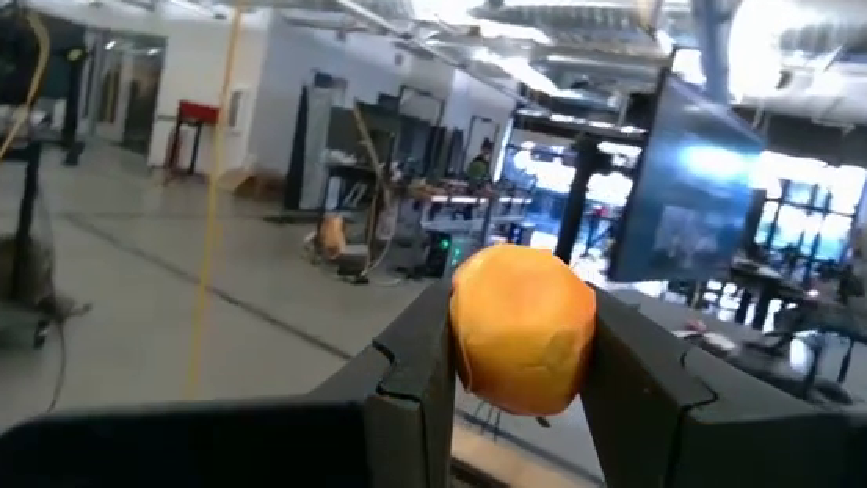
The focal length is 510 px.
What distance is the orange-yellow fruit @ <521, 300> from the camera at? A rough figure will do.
approx. 8 cm

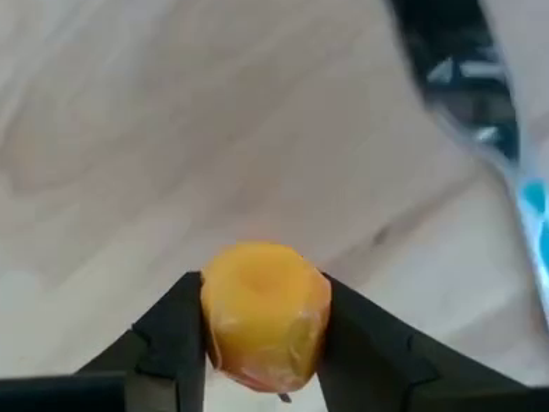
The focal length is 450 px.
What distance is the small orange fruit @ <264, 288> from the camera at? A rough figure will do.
approx. 8 cm

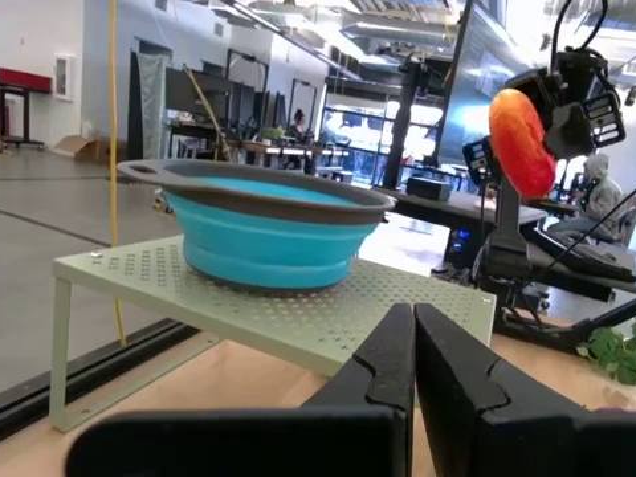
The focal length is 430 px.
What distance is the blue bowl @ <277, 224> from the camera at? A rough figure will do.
approx. 29 cm

